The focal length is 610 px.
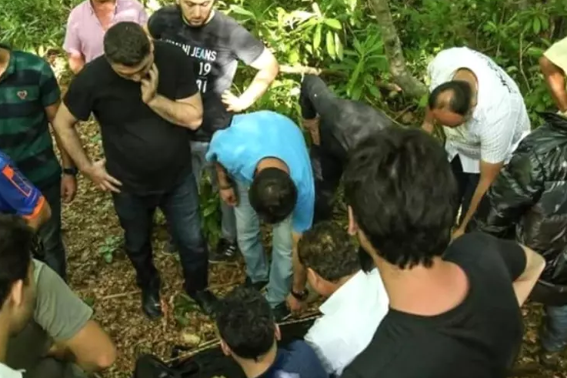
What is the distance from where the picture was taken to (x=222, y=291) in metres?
4.44

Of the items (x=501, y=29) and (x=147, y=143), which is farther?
(x=501, y=29)

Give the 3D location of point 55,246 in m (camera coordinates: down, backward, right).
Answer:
(0.38, -3.94, -1.53)

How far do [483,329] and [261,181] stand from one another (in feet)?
6.10

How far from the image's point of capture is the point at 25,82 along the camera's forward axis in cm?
356

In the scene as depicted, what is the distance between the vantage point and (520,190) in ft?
9.72

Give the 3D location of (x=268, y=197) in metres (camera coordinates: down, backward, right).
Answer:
(0.05, -3.25, -0.09)

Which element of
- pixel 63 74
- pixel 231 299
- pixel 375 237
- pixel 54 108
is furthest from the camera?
pixel 63 74

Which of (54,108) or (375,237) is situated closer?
(375,237)

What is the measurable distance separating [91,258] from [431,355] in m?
3.85

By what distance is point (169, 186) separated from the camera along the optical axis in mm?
3707

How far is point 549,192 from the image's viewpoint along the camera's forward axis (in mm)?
2945

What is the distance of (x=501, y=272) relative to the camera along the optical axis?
5.67 ft

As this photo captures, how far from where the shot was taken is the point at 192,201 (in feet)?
12.7

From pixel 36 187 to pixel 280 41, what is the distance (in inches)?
107

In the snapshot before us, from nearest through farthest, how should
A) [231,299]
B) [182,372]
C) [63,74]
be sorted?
[231,299], [182,372], [63,74]

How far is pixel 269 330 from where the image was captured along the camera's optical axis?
2.36 meters

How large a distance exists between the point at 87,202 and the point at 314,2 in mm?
2799

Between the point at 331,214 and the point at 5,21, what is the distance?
18.5 ft

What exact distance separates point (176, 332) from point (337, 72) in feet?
9.09

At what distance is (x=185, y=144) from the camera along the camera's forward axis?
372 centimetres

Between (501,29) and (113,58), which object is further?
(501,29)

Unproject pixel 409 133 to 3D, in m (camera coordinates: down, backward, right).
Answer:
(-0.14, -1.58, 0.32)
